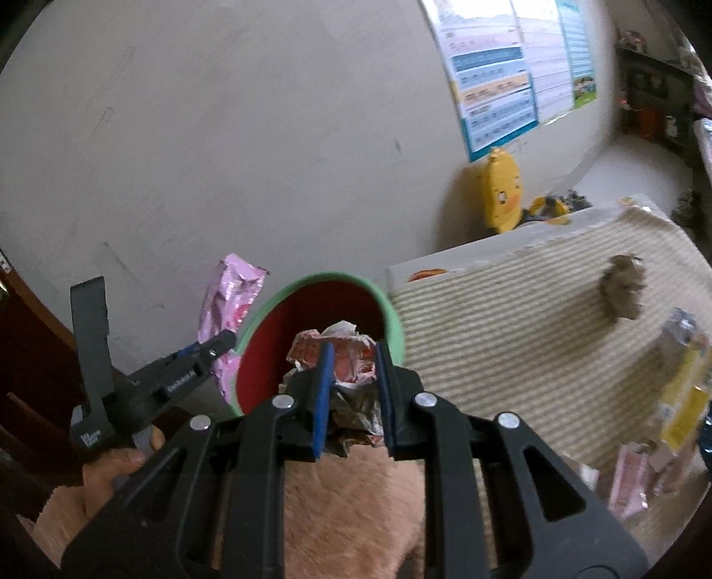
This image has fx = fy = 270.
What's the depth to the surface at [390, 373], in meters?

approximately 0.089 m

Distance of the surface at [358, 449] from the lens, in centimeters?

approximately 18.3 cm

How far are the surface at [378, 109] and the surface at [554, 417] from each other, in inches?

approximately 21.6 in

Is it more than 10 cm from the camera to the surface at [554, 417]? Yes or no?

yes

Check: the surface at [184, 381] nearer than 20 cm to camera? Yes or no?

yes

